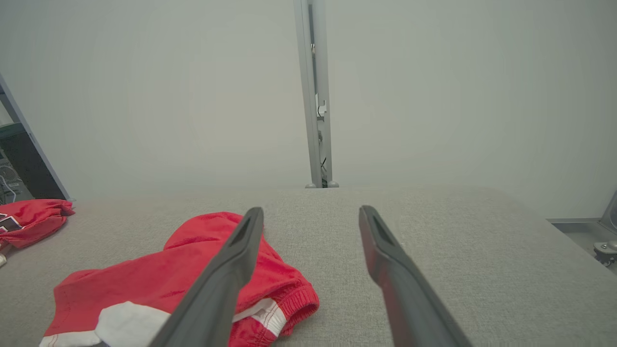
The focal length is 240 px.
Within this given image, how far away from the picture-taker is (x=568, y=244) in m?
0.30

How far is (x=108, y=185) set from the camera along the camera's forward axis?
2.873 feet

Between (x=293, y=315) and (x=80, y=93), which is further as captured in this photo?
(x=80, y=93)

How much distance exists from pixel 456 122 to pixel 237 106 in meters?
0.65

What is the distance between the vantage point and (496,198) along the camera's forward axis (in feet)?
1.39

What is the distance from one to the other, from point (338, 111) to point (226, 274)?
0.70m

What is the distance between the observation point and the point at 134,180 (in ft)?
2.81

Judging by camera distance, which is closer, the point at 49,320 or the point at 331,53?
the point at 49,320

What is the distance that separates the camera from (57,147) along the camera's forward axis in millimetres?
816

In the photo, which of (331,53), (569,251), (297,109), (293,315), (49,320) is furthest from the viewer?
(297,109)

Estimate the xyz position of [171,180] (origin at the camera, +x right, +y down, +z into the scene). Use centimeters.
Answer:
(-48.8, -4.9, 84.9)

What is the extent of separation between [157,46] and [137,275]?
686 millimetres

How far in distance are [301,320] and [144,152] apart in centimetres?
84.8

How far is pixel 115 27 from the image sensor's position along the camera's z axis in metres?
0.63

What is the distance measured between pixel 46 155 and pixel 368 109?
1151 millimetres

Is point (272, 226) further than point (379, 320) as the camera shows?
Yes

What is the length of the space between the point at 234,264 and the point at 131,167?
0.98 meters

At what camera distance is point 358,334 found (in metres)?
0.22

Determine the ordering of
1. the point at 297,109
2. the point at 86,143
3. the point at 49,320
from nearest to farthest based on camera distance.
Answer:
the point at 49,320 → the point at 297,109 → the point at 86,143

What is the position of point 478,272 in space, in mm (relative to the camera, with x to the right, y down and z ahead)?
(196, 89, 267)

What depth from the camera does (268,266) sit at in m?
0.24

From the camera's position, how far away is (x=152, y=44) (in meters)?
0.65

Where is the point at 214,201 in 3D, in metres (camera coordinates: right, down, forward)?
(-0.191, 0.014, 0.484)
